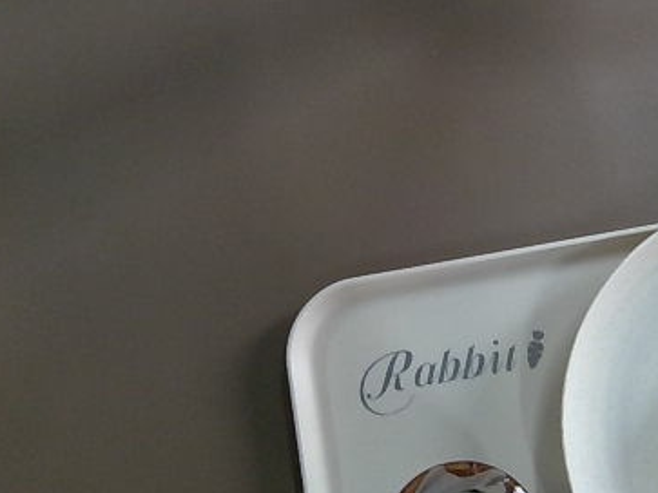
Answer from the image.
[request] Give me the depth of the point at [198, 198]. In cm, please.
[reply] From the lens, the point at [198, 198] is about 41.8 cm away.
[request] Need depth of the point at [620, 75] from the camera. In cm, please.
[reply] The camera sees the point at [620, 75] at a depth of 39.5 cm.
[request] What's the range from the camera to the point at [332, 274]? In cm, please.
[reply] The point at [332, 274] is at a depth of 40.0 cm.
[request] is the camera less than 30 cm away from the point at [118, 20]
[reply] no
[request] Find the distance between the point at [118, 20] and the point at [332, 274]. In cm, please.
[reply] The direct distance between the point at [118, 20] and the point at [332, 274] works out to 17.4 cm.
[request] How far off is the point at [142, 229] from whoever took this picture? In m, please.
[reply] The estimated depth of the point at [142, 229] from the camera is 0.420 m.
